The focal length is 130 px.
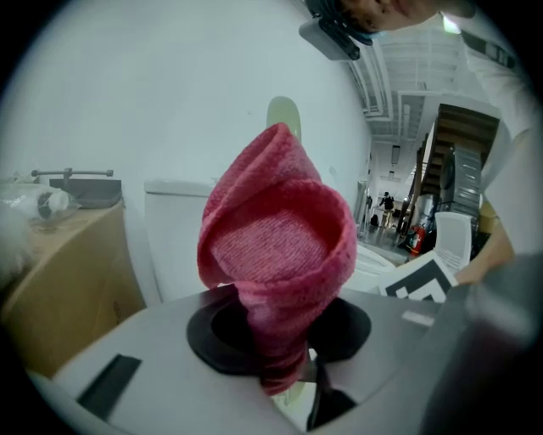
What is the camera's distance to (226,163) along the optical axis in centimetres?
46.7

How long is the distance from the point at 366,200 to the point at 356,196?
181 mm

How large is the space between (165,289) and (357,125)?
2.54 m

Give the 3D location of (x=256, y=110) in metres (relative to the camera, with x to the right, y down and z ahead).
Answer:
(-0.072, -0.484, 0.484)

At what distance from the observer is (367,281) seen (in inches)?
23.98

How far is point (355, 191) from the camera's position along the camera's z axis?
1930 millimetres

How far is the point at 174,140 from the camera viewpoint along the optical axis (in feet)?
1.05

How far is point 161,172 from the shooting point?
1.050ft

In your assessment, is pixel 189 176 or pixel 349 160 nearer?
pixel 189 176

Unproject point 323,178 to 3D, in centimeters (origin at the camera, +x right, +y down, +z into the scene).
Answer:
(42.8, -31.2, 100.5)

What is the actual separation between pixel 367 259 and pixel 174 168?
1.27 m

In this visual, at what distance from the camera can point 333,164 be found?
3.526 ft

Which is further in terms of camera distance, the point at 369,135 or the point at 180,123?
the point at 369,135

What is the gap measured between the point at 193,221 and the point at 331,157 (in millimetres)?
1178

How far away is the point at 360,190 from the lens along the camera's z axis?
2064 millimetres

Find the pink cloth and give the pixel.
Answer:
(276, 256)

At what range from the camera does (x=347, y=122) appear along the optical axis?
1.20 metres

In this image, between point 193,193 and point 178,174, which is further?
point 178,174
